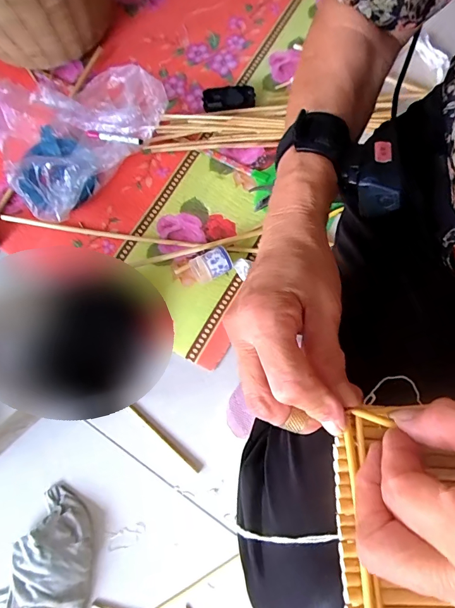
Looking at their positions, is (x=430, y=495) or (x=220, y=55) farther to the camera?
(x=220, y=55)

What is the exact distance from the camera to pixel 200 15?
3.149ft

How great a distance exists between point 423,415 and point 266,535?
4.60 inches

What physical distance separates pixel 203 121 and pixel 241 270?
13.35 inches

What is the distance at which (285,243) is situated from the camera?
0.240 meters

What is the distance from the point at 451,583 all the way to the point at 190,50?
3.452 ft

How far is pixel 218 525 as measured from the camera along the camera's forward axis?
2.127ft

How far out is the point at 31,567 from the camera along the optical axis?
606 millimetres

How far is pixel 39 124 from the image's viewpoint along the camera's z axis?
0.727 meters

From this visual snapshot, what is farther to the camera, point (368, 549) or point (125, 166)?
point (125, 166)

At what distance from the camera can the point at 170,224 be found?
0.769m

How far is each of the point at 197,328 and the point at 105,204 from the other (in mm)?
316

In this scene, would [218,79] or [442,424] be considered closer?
[442,424]

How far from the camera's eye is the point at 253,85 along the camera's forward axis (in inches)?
33.82

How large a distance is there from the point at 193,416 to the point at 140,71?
0.655 m

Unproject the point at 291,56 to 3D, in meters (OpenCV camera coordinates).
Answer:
(0.154, -0.593, 0.894)

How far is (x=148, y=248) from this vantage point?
752 millimetres

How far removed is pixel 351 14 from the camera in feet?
0.939

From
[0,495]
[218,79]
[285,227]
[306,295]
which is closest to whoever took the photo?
[306,295]

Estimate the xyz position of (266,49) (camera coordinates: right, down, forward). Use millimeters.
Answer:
(97, -619, 908)

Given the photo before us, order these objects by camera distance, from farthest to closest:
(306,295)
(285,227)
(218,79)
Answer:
(218,79)
(285,227)
(306,295)

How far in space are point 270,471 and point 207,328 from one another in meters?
0.458

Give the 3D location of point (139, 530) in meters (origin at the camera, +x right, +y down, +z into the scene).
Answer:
(-0.144, 0.374, 0.658)
